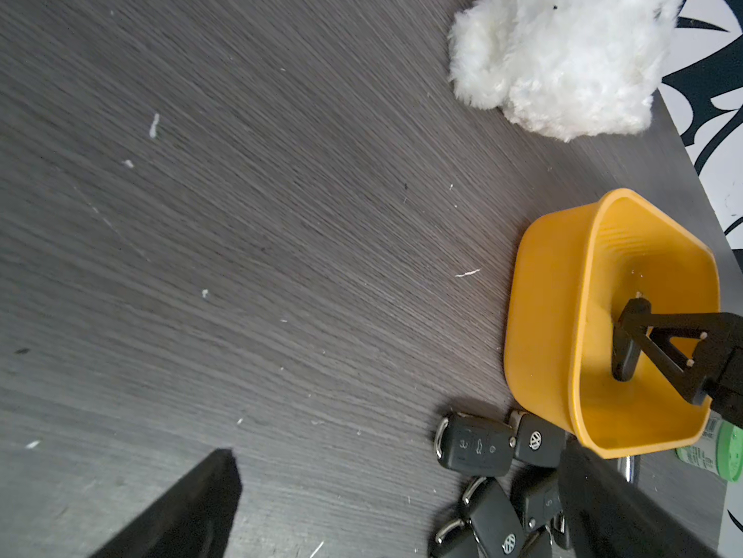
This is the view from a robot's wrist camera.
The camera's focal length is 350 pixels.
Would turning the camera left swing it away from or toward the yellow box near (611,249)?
away from
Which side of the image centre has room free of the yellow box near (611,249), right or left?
left
